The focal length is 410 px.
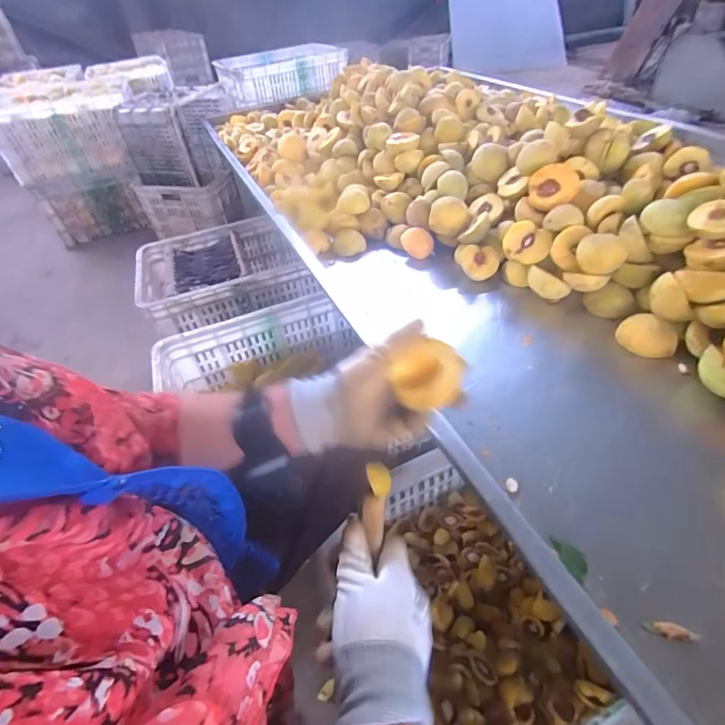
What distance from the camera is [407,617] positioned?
295mm

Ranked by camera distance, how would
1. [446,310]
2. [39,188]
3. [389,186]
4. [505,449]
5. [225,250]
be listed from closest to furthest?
[505,449], [446,310], [389,186], [225,250], [39,188]

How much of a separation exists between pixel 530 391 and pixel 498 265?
0.27 meters

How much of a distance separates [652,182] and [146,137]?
1478mm

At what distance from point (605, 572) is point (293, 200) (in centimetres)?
87.4

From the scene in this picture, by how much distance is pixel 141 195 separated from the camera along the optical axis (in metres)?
1.50

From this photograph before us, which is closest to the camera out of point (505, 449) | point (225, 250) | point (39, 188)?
point (505, 449)

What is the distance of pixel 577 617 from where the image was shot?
307mm

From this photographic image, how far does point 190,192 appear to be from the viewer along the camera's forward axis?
4.775ft

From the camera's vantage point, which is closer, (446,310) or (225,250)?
(446,310)

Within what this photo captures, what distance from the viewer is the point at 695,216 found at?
0.55m

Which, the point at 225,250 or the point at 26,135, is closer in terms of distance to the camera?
the point at 225,250

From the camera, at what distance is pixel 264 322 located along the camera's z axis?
911 mm

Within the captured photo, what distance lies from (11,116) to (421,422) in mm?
1815

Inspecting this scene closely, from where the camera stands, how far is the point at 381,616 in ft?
0.95

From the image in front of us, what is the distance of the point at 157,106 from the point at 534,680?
1.74m

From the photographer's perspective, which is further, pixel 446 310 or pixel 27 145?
pixel 27 145

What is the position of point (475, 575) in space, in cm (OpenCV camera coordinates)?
(17.0, 32.1, 61.1)

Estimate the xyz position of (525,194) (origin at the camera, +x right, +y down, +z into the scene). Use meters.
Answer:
(0.291, -0.302, 0.726)

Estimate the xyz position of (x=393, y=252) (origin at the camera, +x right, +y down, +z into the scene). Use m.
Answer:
(0.062, -0.219, 0.808)

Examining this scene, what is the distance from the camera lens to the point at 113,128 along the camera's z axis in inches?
57.79

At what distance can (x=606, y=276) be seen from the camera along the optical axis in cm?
59.2

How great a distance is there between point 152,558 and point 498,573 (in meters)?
0.55
